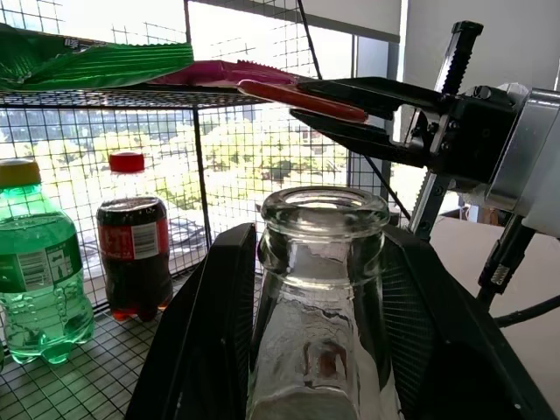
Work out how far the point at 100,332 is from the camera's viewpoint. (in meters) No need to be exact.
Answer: 0.32 m.
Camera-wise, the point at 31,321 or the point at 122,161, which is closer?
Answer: The point at 31,321.
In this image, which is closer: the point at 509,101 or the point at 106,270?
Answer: The point at 509,101.
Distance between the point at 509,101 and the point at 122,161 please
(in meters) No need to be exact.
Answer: 0.29 m.
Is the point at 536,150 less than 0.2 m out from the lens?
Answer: Yes.
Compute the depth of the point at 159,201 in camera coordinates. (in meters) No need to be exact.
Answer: 0.33 m.
